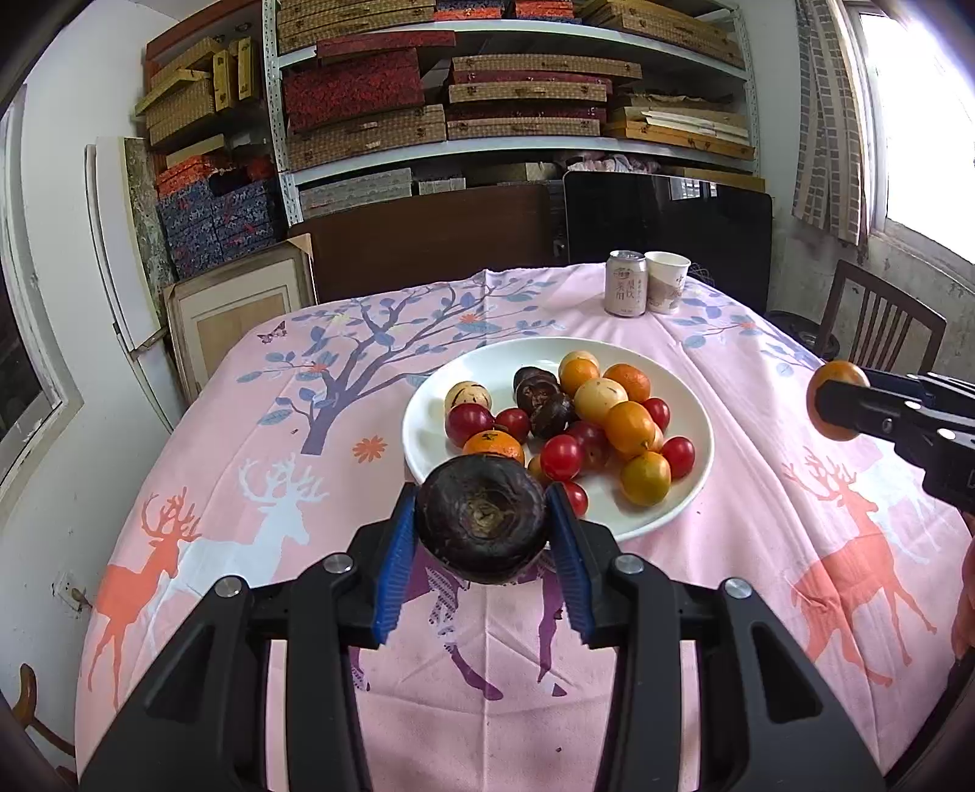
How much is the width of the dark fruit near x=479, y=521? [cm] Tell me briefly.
It's about 3.8cm across.
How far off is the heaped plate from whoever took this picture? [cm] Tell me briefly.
Estimated at 38.7cm.
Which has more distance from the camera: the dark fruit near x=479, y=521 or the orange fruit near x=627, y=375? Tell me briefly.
My answer is the orange fruit.
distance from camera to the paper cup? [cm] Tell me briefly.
Around 47.4cm.
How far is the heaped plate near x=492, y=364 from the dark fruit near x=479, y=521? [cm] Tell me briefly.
My estimate is 29.1cm.
